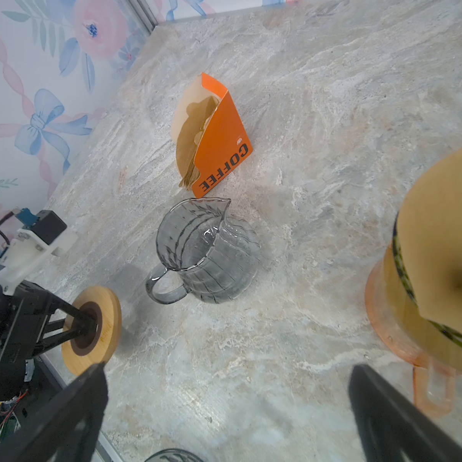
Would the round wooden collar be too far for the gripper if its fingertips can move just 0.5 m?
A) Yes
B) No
B) No
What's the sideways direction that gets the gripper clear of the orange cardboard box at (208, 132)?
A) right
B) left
A) right
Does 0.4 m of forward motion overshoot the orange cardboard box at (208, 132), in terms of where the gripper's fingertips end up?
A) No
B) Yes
B) Yes
